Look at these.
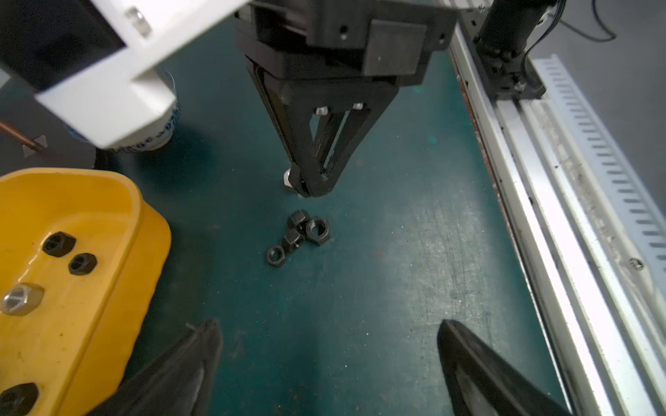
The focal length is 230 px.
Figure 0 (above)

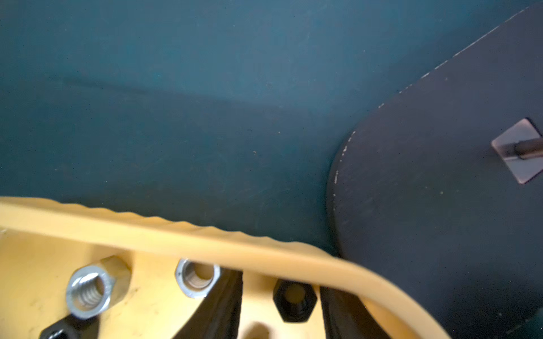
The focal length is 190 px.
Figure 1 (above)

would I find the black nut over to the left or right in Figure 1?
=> left
